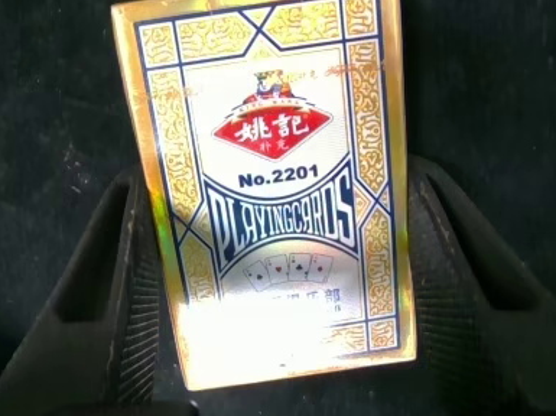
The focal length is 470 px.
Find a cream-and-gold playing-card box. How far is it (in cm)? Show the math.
Position in the image: (262, 62)
Endpoints: (150, 197), (405, 162)
Span in pixels = √((405 − 150)² + (197 − 162)²) = 257 px
True span ≈ 6.2 cm
Depth = focal length × true span / span in pixels = 470 × 6.2 / 257 = 11.3 cm
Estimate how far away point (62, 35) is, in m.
0.113
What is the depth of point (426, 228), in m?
0.106
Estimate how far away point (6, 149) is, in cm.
12.0
